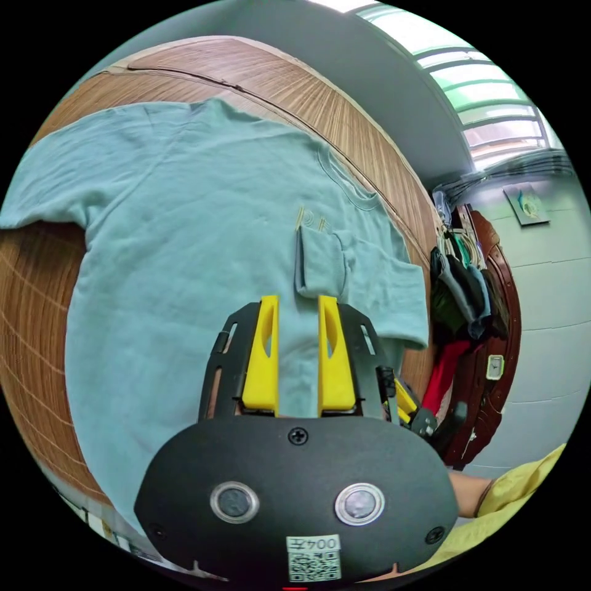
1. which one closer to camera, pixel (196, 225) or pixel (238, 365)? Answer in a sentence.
In this photo, of pixel (196, 225) and pixel (238, 365), the one closer to the camera is pixel (238, 365).
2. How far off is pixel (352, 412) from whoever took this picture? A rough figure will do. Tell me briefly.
Pixel (352, 412) lies at roughly 6 centimeters from the camera.
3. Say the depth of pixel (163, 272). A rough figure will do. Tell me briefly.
The range from the camera to pixel (163, 272) is 13 centimeters.
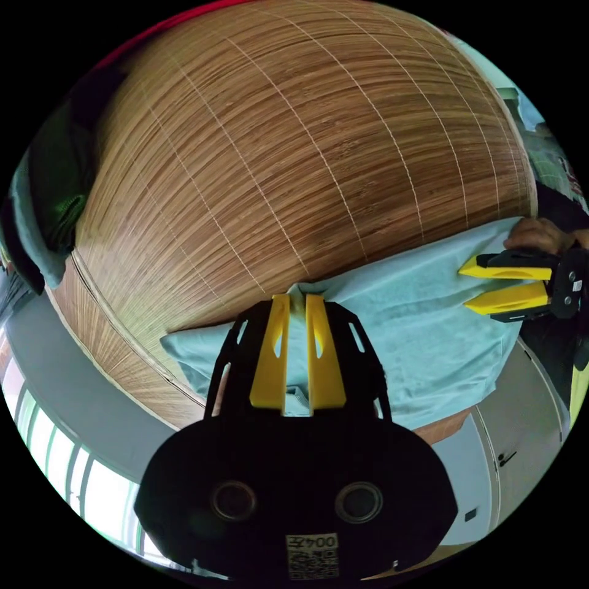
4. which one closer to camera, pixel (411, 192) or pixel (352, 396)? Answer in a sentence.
In this photo, of pixel (411, 192) and pixel (352, 396), the one closer to the camera is pixel (352, 396).
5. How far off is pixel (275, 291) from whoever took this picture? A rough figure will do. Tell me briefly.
Pixel (275, 291) lies at roughly 18 centimeters from the camera.
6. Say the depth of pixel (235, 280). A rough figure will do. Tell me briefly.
The range from the camera to pixel (235, 280) is 17 centimeters.
